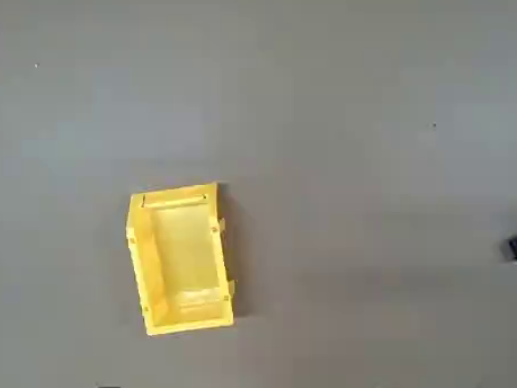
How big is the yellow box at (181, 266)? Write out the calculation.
Actual span ≈ 18.8 cm
Edge pixels: (169, 189), (191, 330)
Span in the image = sqrt((191 - 169)^2 + (330 - 189)^2) = 143 px
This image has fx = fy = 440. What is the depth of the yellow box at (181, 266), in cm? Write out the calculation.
Depth = focal length * actual span / span in the image = 440 * 18.8 / 143 = 57.8 cm
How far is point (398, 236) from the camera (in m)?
0.620
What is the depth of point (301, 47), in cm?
57.0
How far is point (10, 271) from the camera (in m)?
0.621
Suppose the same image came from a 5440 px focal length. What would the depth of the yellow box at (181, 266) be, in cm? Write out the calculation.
Depth = focal length * actual span / span in the image = 5440 * 18.8 / 143 = 715.2 cm
